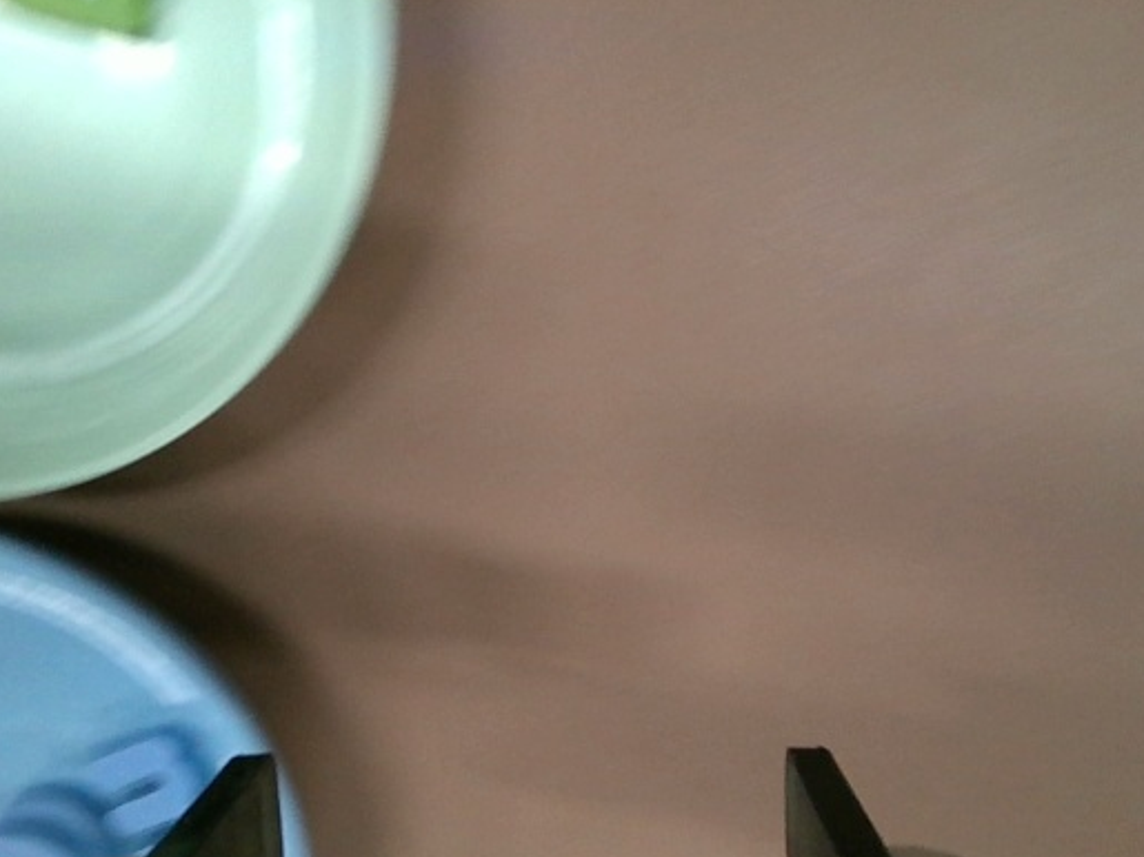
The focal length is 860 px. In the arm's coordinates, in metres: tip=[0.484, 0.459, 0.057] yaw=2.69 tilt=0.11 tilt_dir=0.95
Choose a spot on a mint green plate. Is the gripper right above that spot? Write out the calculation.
Mint green plate: pixel (121, 212)
Where the gripper would land: (551, 621)
Error right in the picture: about -0.099 m
Error up in the picture: about 0.105 m
Picture right, in the arm's axes = (cos(yaw), sin(yaw)) = (cos(2.69), sin(2.69)) = (-0.900, 0.436)
Picture up, in the arm's axes = (-sin(yaw), cos(yaw)) = (-0.436, -0.900)
Move = error right * picture right + error up * picture up = -0.099 * (-0.900, 0.436) + 0.105 * (-0.436, -0.900) = (0.043, -0.138) m
Goal = tip + move = (0.484, 0.459) + (0.043, -0.138) = (0.527, 0.321) m
Distance to move = sqrt(0.043^2 + (-0.138)^2) = 0.145 m
Lined up (within 0.02 m)? 0.145 >= 0.02, so no
